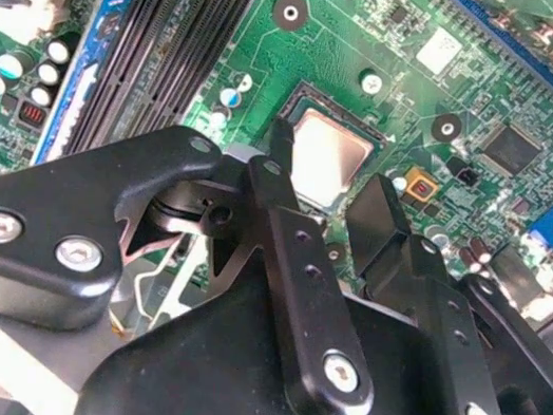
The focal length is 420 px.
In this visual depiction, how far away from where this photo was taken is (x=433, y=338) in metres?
0.087

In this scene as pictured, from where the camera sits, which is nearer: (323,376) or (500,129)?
(323,376)

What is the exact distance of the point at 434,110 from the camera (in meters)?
0.157

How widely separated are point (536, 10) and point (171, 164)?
0.092 metres

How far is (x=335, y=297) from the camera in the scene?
0.262 feet

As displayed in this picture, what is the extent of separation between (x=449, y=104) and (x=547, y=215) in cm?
7.5

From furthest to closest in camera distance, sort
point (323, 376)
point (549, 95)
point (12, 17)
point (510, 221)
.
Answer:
1. point (510, 221)
2. point (549, 95)
3. point (12, 17)
4. point (323, 376)

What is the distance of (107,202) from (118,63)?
81 mm

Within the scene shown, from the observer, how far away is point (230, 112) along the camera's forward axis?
158 millimetres

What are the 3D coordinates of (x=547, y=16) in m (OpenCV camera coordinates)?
(0.061, -0.043, 0.090)

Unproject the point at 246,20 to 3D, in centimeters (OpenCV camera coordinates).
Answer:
(-1.0, -6.4, 14.0)

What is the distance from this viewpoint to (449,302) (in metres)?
0.098

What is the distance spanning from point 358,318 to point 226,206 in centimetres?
4.7

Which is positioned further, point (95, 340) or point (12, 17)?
point (12, 17)

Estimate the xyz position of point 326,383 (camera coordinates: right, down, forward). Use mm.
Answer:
(8, 27, 63)

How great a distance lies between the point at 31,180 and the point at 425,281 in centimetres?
8.9

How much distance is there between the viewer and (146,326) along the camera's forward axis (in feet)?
0.594

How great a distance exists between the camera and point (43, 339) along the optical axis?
66 millimetres

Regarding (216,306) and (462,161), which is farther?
(462,161)

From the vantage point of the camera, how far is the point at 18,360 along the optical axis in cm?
6.4

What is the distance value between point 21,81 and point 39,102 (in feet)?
0.034

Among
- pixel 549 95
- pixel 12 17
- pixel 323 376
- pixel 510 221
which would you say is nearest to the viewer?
pixel 323 376

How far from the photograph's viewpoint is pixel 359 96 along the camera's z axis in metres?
0.154
